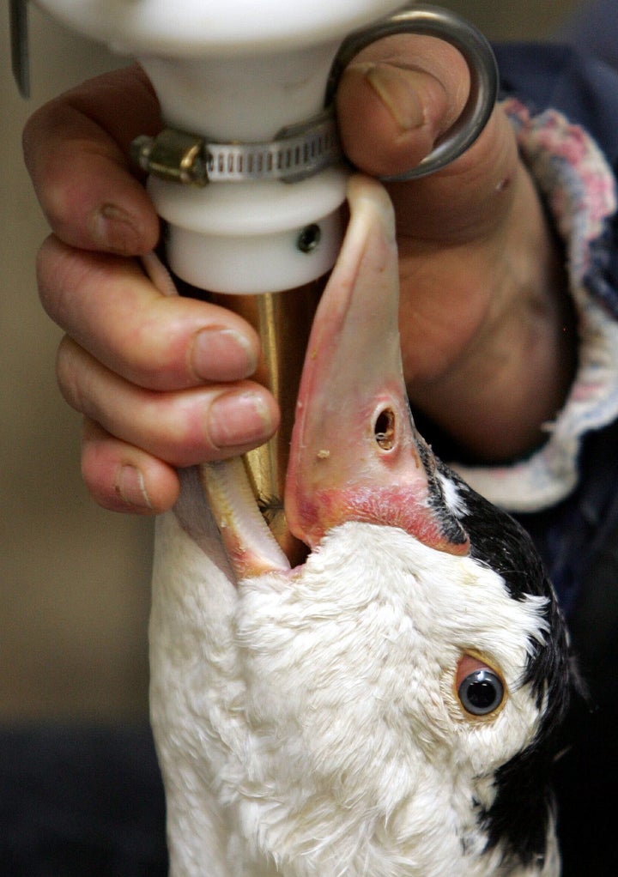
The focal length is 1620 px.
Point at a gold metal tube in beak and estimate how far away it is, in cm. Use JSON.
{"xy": [282, 384], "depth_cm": 29.0}
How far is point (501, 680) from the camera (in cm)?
30.8
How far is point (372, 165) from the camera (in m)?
0.263
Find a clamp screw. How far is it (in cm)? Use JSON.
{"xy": [172, 156], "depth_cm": 24.4}
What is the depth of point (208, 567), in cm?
30.6
